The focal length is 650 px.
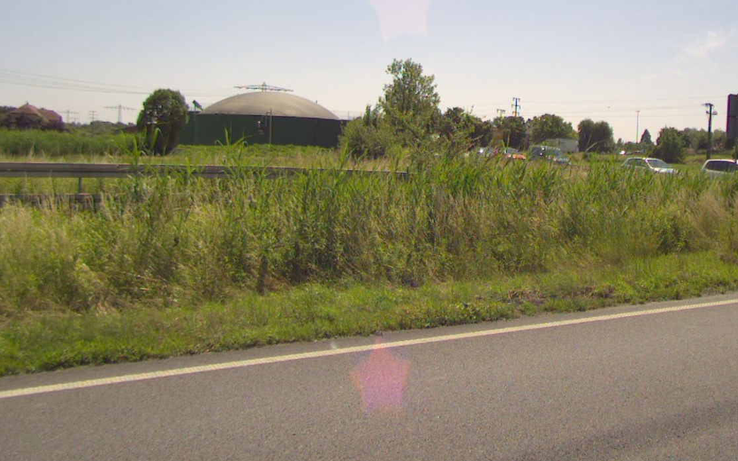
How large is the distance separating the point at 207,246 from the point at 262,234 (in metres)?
1.19

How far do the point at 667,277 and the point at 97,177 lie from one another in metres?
12.1

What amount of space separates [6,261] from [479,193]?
21.7ft

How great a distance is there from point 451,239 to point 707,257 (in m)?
3.94

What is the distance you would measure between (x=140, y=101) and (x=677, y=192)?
7327 cm

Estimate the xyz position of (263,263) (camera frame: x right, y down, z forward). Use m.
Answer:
(-1.27, 0.38, 8.18)

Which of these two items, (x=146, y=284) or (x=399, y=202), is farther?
(x=399, y=202)

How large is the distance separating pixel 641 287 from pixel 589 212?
3.81m

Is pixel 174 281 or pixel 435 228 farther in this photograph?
pixel 435 228

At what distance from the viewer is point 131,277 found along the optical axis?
7627 mm

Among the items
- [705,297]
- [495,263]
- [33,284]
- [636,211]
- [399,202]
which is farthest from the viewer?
[636,211]

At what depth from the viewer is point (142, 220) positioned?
8168mm

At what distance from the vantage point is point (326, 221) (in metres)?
9.31

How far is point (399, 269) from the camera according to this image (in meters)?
8.67

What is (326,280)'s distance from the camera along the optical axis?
8.47m

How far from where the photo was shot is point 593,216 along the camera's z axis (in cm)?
1121

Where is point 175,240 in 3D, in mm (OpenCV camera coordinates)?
(-2329, 101, 8153)

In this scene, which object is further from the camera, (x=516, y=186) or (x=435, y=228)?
(x=516, y=186)

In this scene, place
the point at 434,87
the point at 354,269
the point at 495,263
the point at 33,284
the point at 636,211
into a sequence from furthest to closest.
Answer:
the point at 434,87, the point at 636,211, the point at 495,263, the point at 354,269, the point at 33,284

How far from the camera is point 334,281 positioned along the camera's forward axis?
8.63 m

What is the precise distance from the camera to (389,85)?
7200 centimetres

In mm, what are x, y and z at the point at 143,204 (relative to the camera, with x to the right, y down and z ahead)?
(-2729, -318, 8170)

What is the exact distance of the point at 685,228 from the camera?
12.3 m
